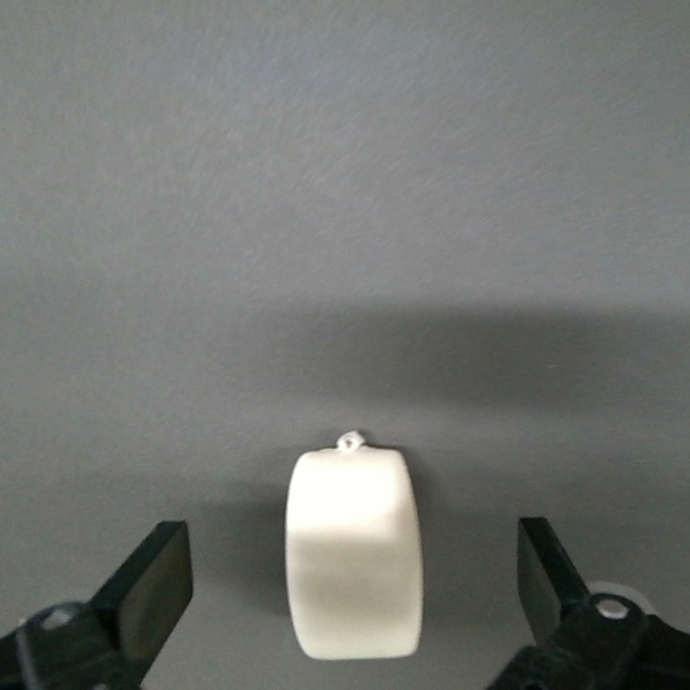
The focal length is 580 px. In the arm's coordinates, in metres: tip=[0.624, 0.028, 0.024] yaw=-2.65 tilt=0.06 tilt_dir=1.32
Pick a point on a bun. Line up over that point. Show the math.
Bun: at (353, 553)
Spot straight below the gripper: (356, 557)
Offset right in the picture ≈ 0.001 m
Offset up in the picture ≈ 0.005 m
Picture right, in the arm's axes = (cos(yaw), sin(yaw)) = (cos(-2.65), sin(-2.65)) = (-0.882, -0.472)
Picture up, in the arm's axes = (-sin(yaw), cos(yaw)) = (0.472, -0.882)
Move = offset right · picture right + offset up · picture up = 0.001 · (-0.882, -0.472) + 0.005 · (0.472, -0.882) = (0.001, -0.005) m
Goal = tip + move = (0.624, 0.028) + (0.001, -0.005) = (0.625, 0.023) m
Distance to move = √(0.001² + (-0.005)²) = 0.005 m
Lined up before moving (within 0.02 m)? 0.005 < 0.02, so yes
